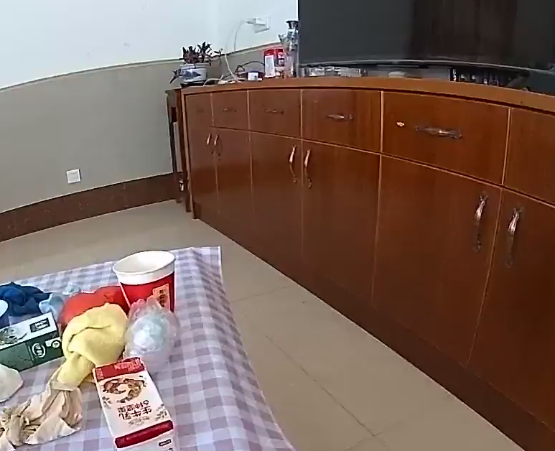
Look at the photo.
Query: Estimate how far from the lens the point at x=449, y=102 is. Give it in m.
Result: 0.917 m
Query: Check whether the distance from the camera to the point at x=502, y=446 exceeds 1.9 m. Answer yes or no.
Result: no
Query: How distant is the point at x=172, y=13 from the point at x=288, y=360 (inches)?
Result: 98.1 in
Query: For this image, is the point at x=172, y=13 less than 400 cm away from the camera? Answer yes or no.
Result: yes
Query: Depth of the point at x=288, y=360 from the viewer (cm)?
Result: 119.4 cm
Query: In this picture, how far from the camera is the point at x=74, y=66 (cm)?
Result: 247.8 cm
